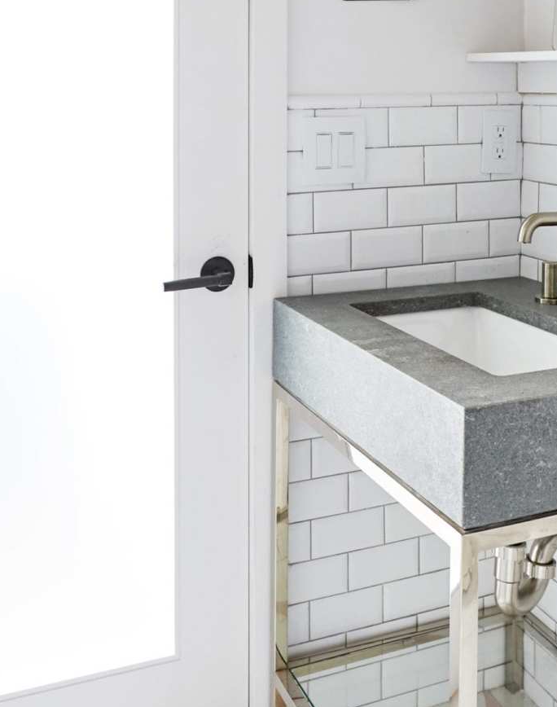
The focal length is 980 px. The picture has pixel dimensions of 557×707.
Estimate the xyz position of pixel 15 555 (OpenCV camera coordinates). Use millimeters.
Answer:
(-477, 362, 1883)

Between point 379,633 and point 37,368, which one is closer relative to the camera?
point 37,368

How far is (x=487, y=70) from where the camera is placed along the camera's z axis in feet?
6.65

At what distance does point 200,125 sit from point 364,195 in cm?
37

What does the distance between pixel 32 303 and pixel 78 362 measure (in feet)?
0.46

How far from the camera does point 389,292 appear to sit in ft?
6.54

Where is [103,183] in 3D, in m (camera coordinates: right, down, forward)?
(-0.32, -0.31, 1.80)

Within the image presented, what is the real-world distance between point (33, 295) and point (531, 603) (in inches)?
43.0

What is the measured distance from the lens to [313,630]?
6.95 ft

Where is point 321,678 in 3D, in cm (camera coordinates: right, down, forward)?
(9, 64, 204)

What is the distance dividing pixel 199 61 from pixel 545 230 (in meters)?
0.80

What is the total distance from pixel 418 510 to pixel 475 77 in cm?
103

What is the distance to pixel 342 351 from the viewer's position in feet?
5.36

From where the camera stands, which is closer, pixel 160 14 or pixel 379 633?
pixel 160 14

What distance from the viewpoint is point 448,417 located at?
1.31m

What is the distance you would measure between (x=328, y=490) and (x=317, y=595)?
0.73 ft

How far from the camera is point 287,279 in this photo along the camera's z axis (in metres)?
1.95

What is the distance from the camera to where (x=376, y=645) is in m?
2.13

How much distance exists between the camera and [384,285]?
203 cm

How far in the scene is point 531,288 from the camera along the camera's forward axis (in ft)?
6.61
